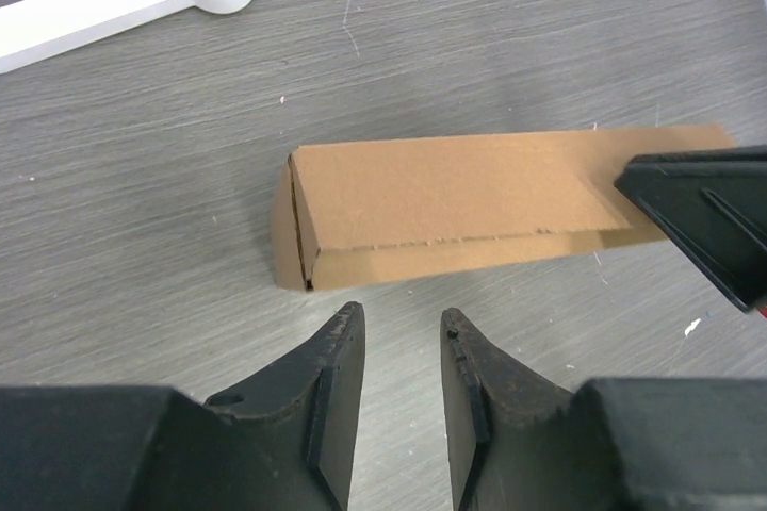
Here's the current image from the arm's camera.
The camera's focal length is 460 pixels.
- fingertips to the cardboard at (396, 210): 6 cm
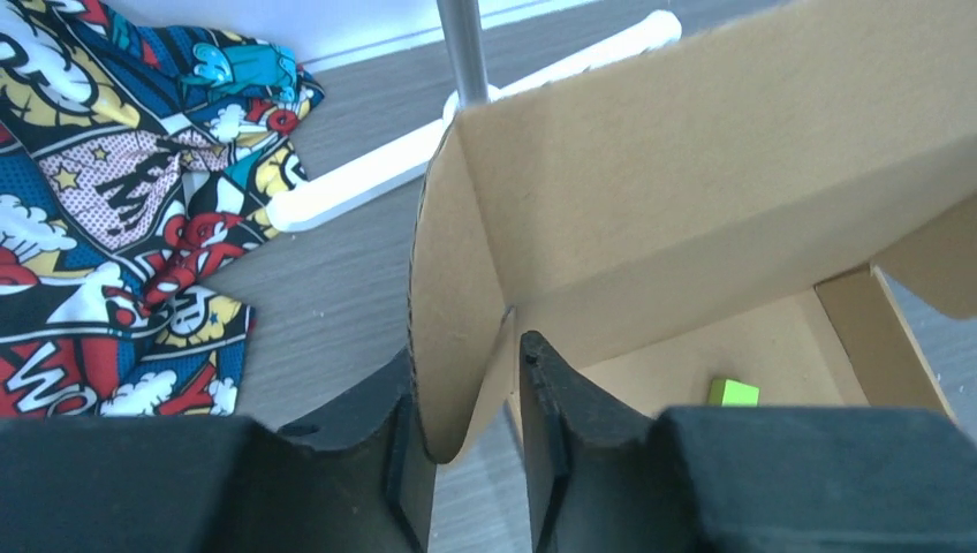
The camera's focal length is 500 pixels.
- fingertips to the green block: 27 cm
